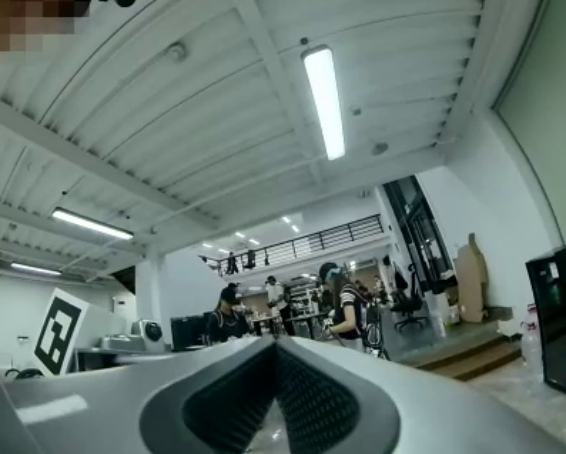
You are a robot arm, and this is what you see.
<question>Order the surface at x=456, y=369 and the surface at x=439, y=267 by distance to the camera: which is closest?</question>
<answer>The nearer to the camera, of the surface at x=456, y=369 and the surface at x=439, y=267, is the surface at x=456, y=369.</answer>
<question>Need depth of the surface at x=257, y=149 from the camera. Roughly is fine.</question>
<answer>Seen from the camera, the surface at x=257, y=149 lies at a depth of 2.4 m.</answer>
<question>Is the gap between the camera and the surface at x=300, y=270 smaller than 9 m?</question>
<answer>yes</answer>
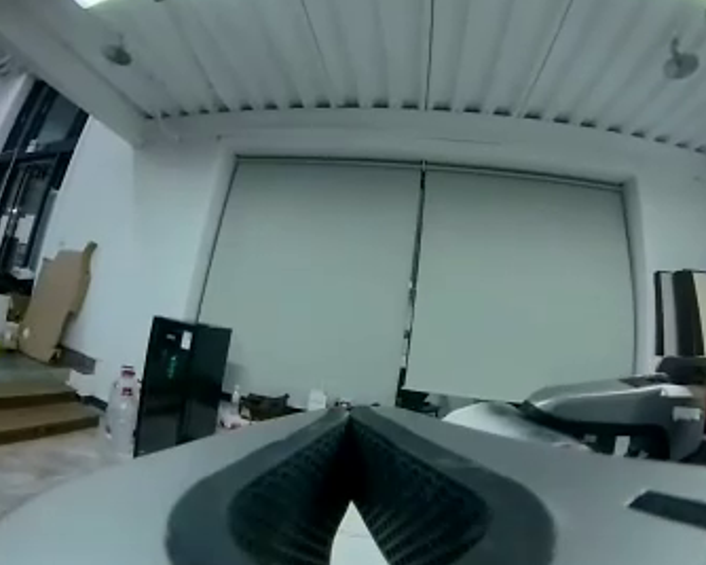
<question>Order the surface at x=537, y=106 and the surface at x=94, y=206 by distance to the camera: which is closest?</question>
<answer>The nearer to the camera, of the surface at x=537, y=106 and the surface at x=94, y=206, is the surface at x=537, y=106.</answer>
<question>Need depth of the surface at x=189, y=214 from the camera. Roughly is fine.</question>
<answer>Seen from the camera, the surface at x=189, y=214 lies at a depth of 2.7 m.</answer>
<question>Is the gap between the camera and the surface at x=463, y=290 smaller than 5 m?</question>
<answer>yes</answer>
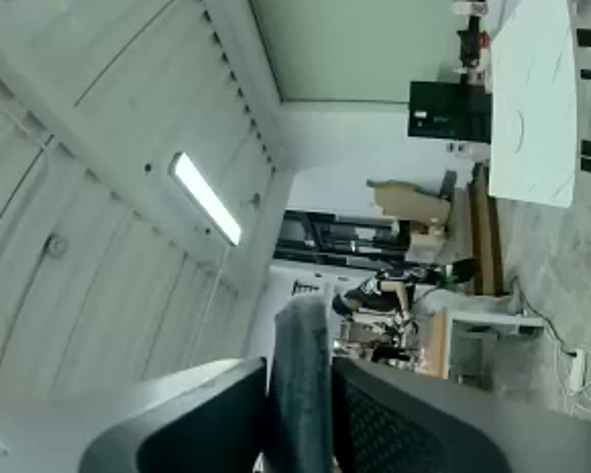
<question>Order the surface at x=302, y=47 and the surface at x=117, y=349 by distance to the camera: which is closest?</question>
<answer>The nearer to the camera, of the surface at x=302, y=47 and the surface at x=117, y=349, is the surface at x=117, y=349.</answer>
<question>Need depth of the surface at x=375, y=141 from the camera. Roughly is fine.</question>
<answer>Seen from the camera, the surface at x=375, y=141 lies at a depth of 3.9 m.</answer>
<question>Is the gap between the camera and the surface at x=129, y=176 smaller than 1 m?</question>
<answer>no</answer>
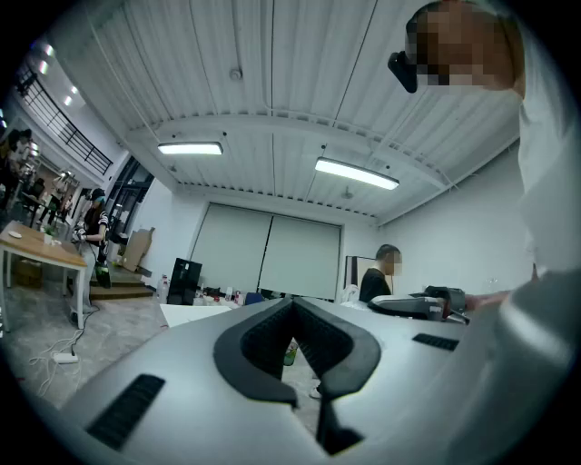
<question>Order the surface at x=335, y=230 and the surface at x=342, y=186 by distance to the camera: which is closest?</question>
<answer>The nearer to the camera, of the surface at x=335, y=230 and the surface at x=342, y=186, is the surface at x=342, y=186.</answer>
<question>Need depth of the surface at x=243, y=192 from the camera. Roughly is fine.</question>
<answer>Seen from the camera, the surface at x=243, y=192 lies at a depth of 3.3 m.</answer>
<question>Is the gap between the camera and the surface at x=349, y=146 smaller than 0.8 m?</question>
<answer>no</answer>
